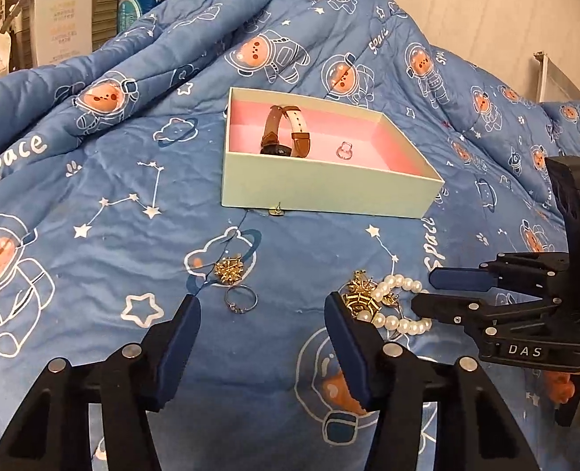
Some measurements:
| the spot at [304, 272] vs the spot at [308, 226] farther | spot at [308, 226] |
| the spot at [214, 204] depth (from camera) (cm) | 20.3 |
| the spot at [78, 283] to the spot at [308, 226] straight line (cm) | 16.7 |
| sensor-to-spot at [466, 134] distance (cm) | 47.6 |
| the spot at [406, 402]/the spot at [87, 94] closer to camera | spot at [406, 402] |
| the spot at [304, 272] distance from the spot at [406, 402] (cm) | 12.8 |
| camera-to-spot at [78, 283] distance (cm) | 11.8 |
